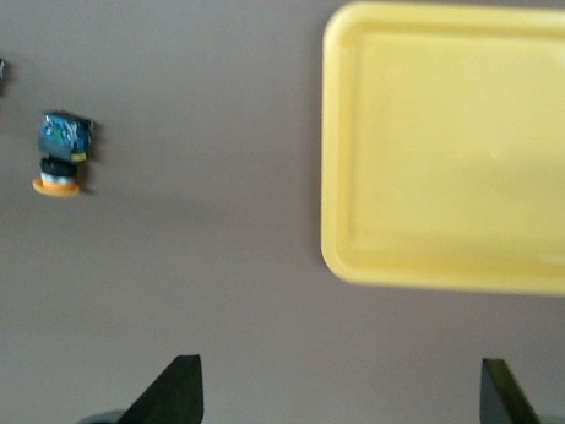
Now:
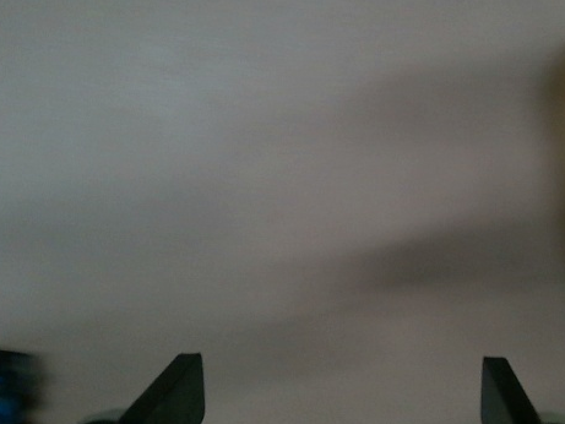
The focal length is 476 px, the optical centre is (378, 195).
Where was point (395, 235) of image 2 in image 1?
[224, 71]
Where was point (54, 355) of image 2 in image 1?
[17, 67]
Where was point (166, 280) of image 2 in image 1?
[98, 48]
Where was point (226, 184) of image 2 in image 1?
[148, 11]
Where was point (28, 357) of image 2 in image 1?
[1, 62]
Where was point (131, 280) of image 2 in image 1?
[79, 41]
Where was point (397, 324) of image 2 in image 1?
[210, 119]
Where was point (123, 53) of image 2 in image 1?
out of view
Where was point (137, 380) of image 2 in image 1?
[60, 99]
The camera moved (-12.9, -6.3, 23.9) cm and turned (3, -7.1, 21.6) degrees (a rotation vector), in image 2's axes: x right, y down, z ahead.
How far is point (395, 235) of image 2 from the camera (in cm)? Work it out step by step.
Match in image 1: (224, 71)
Lens distortion: small
Corrected for the turn = (224, 71) rotated by (-3, 7.1, -21.6) degrees = (258, 152)
Disparity in x = 258 − 395 = -137 px
Pixels from centre = 258 − 378 = -120 px
Depth = (focal length × move right − pixels from centre × move ahead) ÷ disparity = (476 × (-12.9) − (-120) × 23.9) ÷ (-137) = (-6140.4 − (-2868)) ÷ (-137) = -3272.4 ÷ (-137) = 23.9 cm
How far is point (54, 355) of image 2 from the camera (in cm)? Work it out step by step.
Match in image 1: (17, 67)
Lens distortion: small
Corrected for the turn = (17, 67) rotated by (-3, 7.1, -21.6) degrees = (88, 221)
Disparity in y = 221 − 355 = -134 px
Pixels from centre = 221 − 195 = 26 px
Depth = (focal length × move down − pixels from centre × move ahead) ÷ disparity = (476 × (-6.3) − 26 × 23.9) ÷ (-134) = (-2998.8 − 621.4) ÷ (-134) = -3620.2 ÷ (-134) = 27.0 cm
